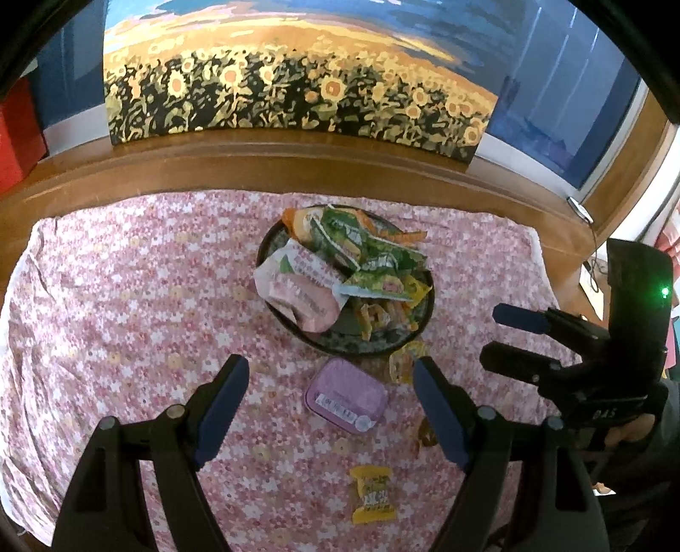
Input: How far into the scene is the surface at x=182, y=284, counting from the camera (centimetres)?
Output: 21.5 cm
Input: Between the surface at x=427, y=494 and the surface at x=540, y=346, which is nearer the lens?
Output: the surface at x=427, y=494
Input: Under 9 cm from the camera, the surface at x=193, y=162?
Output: no
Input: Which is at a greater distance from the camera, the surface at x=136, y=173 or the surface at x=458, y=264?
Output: the surface at x=458, y=264
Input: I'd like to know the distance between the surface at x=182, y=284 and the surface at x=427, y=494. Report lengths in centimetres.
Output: 28.5 cm
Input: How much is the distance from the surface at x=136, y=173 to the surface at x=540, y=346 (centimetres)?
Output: 54.0 cm
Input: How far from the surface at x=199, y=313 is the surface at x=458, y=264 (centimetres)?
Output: 29.6 cm
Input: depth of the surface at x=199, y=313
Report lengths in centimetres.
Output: 20.4 cm
